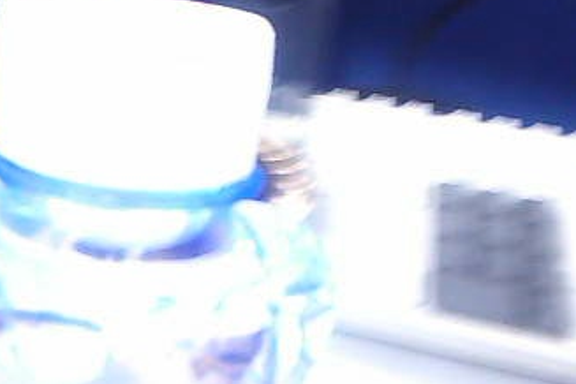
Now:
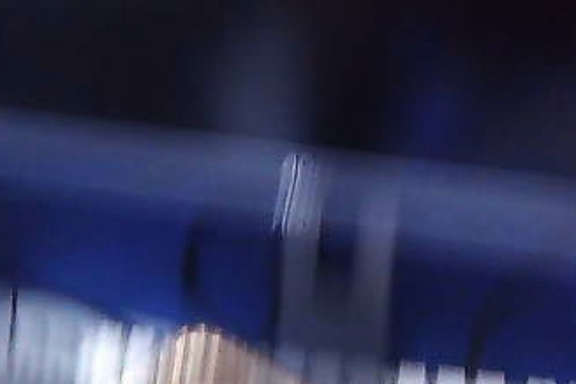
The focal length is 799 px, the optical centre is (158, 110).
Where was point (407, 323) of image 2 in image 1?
[348, 51]
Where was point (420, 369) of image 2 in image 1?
[353, 94]
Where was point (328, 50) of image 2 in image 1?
out of view
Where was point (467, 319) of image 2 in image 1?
[407, 51]
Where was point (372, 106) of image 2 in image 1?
out of view
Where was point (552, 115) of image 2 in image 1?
out of view
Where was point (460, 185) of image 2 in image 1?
out of view
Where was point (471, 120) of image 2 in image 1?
out of view
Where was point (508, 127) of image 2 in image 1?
out of view
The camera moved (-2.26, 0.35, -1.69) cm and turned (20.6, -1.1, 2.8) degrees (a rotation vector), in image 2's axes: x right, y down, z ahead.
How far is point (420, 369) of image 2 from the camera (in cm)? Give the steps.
Match in image 1: (353, 94)
Lens distortion: small
Corrected for the turn = (353, 94) rotated by (-20.6, 1.1, -2.8) degrees = (388, 382)
Disparity in x = 388 − 420 = -32 px
Pixels from centre = 388 − 158 = 230 px
Depth = (focal length × move right − pixels from centre × move ahead) ÷ disparity = (799 × (-2.26) − 230 × (-1.69)) ÷ (-32) = (-1805.74 − (-388.7)) ÷ (-32) = -1417.04 ÷ (-32) = 44.3 cm
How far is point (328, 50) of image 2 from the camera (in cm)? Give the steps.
Match in image 1: out of view, so can't triangulate
Depth by eye ≈ 35.8 cm
